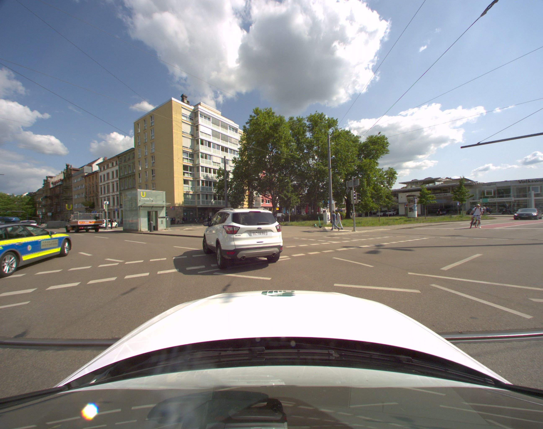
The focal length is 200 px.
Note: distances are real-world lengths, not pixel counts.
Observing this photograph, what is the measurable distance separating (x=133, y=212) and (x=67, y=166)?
86.6m

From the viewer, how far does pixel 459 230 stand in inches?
567

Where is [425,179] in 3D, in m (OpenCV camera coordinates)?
(44.29, -9.83, 59.98)

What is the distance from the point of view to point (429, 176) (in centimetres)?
6042

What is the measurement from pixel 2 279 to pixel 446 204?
253 ft

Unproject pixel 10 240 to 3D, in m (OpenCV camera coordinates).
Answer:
(-7.42, 0.76, 5.71)

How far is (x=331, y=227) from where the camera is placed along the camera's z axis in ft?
58.4

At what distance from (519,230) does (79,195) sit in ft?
322

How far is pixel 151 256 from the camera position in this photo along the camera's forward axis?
25.4 feet

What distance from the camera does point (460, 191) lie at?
112ft

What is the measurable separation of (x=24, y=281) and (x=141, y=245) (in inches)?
240

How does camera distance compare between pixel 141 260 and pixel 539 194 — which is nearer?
pixel 141 260

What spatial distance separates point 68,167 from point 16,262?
335ft

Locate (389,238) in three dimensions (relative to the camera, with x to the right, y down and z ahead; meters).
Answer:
(6.26, 1.39, 11.18)

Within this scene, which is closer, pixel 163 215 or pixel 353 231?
pixel 353 231

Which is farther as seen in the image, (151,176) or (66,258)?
(151,176)

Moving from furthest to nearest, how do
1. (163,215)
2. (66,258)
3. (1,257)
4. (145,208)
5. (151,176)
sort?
1. (151,176)
2. (163,215)
3. (145,208)
4. (66,258)
5. (1,257)

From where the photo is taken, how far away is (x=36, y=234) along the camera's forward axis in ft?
22.0

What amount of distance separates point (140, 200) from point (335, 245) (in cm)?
1996

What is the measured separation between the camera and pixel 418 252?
688cm

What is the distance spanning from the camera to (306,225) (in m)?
21.8

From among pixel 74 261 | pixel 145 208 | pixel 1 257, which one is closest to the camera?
pixel 1 257

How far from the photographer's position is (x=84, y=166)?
6597 cm
